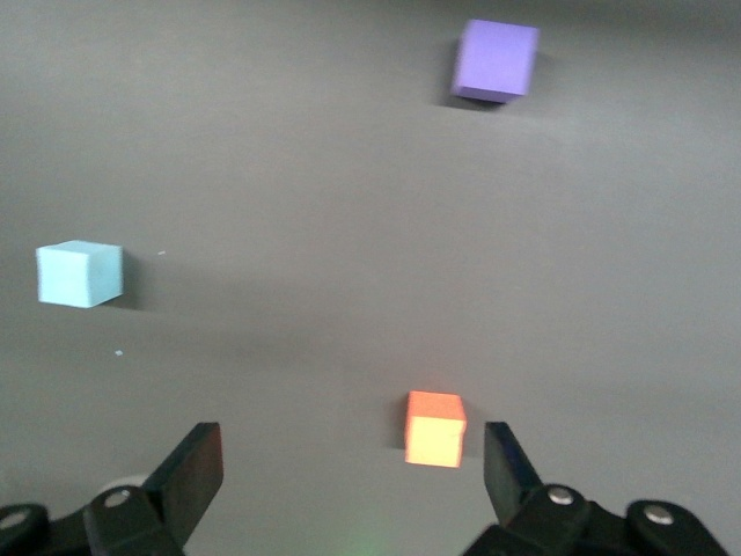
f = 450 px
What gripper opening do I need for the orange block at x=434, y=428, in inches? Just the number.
2.8
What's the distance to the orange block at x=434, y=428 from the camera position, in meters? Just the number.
0.521
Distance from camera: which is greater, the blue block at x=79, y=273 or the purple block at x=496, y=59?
blue block
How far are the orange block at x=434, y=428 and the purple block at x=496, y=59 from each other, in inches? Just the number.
15.7
